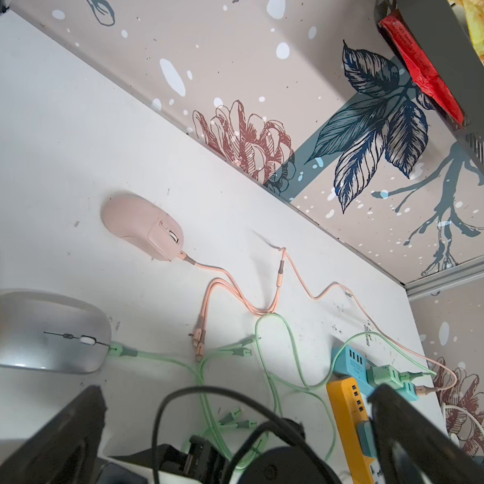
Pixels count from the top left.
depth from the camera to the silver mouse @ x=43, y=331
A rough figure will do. roughly 25 cm
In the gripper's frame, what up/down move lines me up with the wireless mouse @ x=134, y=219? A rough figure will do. down by 5 cm
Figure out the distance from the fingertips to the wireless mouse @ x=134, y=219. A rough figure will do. roughly 29 cm
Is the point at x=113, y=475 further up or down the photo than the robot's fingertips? down
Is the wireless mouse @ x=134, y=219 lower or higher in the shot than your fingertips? higher
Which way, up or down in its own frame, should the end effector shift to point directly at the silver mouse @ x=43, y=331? down
